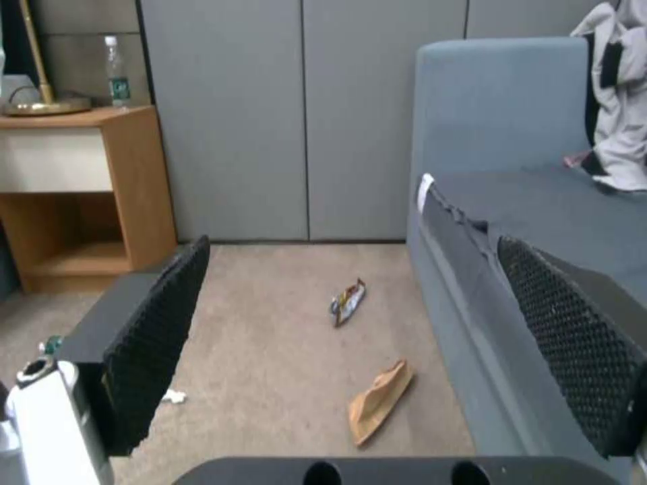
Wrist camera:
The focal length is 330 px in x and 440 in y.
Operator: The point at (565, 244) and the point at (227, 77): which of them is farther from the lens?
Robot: the point at (227, 77)
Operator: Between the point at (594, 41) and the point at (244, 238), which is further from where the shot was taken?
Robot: the point at (244, 238)
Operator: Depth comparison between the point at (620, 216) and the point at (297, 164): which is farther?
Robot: the point at (297, 164)
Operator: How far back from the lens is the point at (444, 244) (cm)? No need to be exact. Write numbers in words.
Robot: seventy-five centimetres
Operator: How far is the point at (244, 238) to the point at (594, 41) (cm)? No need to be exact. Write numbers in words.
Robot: one hundred thirty-three centimetres
